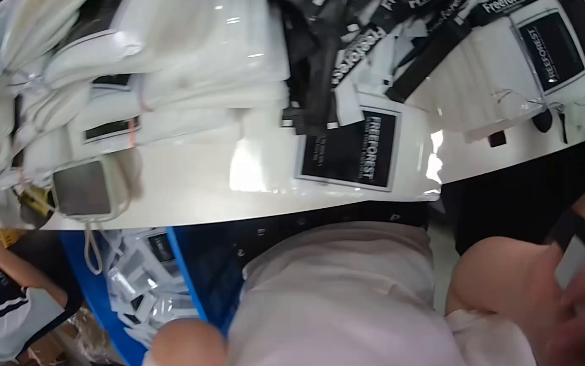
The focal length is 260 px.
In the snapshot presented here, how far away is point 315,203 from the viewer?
286 mm

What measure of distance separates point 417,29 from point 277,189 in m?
0.238

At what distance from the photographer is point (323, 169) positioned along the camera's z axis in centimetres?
27.5

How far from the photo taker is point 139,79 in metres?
0.190

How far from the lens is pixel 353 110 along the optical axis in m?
0.253

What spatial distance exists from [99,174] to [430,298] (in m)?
0.479

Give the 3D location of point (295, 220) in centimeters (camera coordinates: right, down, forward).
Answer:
(0.6, 6.2, 42.1)

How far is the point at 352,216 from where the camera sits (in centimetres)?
40.3

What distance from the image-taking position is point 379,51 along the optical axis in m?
0.228

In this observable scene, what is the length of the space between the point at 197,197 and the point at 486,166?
1.240 feet

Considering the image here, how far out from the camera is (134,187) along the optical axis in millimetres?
301

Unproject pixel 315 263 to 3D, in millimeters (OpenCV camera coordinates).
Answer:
(31, 107, 330)

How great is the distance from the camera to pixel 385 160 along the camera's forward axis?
260 millimetres

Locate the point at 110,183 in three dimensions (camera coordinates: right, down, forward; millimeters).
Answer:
(-223, 6, 261)

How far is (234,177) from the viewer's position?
0.960 ft

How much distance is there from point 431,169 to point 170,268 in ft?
1.912

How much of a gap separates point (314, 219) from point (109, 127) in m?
0.326
